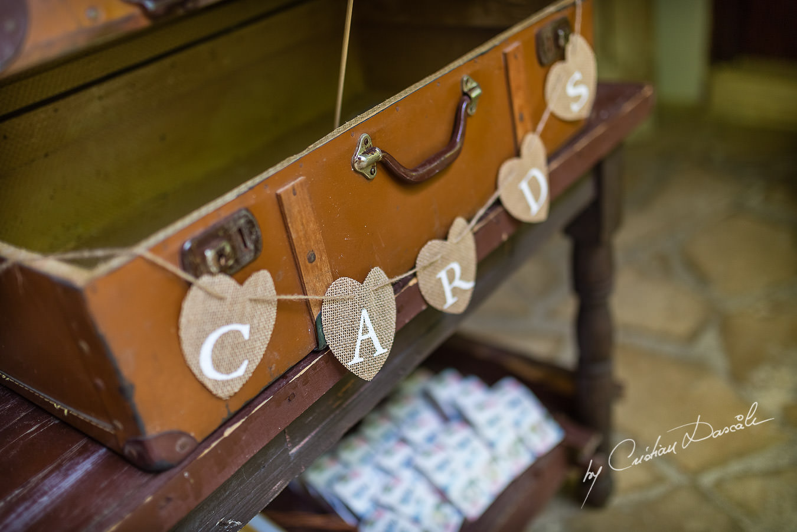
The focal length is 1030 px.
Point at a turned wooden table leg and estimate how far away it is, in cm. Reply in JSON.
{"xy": [595, 317], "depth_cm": 172.1}
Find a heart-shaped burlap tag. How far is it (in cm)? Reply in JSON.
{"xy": [227, 328], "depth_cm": 94.9}
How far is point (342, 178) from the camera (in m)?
1.02
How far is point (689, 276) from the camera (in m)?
2.55
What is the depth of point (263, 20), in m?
1.58
